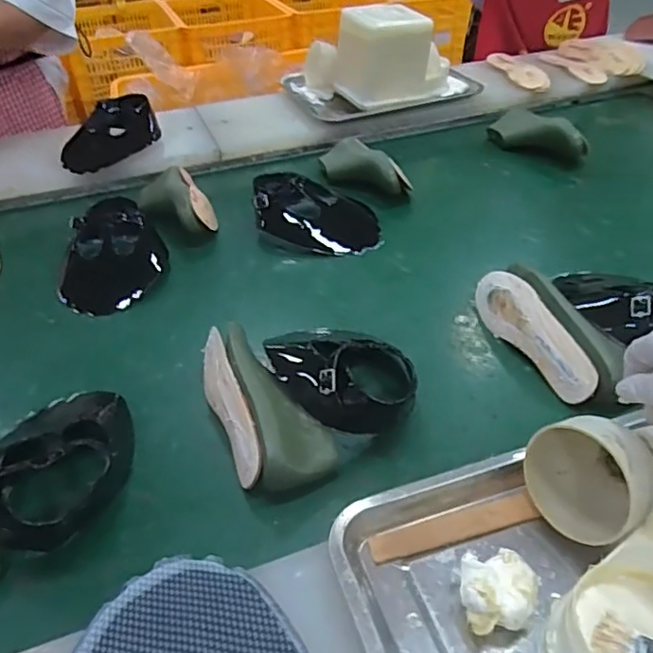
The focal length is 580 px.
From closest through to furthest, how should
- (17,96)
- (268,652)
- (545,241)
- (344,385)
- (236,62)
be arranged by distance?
(268,652) < (344,385) < (545,241) < (17,96) < (236,62)

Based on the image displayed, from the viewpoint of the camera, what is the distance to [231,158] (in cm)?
116.8

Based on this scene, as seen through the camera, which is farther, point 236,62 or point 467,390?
point 236,62

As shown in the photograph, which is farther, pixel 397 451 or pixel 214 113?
pixel 214 113

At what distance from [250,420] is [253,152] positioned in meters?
0.752

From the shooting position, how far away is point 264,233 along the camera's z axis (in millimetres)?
941

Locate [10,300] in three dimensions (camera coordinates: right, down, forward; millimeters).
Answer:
(-452, -37, 834)

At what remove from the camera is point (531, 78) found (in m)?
1.313

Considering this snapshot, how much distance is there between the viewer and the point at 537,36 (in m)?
1.512

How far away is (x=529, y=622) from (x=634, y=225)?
72.8 cm

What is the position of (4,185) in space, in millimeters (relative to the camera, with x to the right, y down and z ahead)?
(-578, -254, 1045)

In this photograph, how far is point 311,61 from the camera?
126.1 centimetres

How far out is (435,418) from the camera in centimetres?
63.7

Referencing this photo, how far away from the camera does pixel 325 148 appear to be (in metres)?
1.179

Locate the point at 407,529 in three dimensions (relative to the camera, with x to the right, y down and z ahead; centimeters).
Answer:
(6.6, 16.6, 47.5)

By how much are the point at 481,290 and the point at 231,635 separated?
1.701 feet

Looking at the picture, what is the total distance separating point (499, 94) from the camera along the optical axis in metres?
1.287

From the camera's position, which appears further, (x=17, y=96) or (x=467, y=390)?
(x=17, y=96)

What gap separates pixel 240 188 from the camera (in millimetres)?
1078

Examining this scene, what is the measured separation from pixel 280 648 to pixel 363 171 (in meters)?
0.787

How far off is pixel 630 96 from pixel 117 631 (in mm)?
1497

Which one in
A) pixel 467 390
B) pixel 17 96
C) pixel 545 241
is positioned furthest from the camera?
pixel 17 96

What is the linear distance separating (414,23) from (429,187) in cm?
33.7
